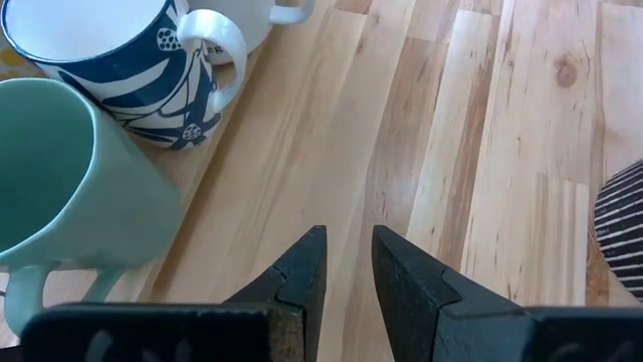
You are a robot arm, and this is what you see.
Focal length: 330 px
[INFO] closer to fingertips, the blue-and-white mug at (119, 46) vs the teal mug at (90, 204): The teal mug.
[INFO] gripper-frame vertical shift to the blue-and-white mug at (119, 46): Up 6.4 cm.
